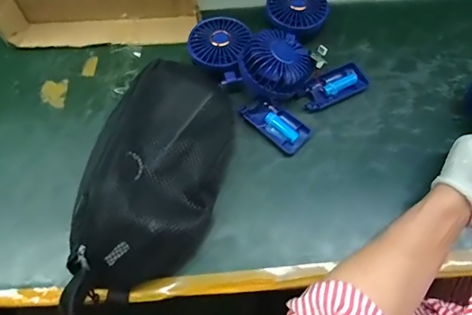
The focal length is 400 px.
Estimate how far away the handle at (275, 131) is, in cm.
51.4
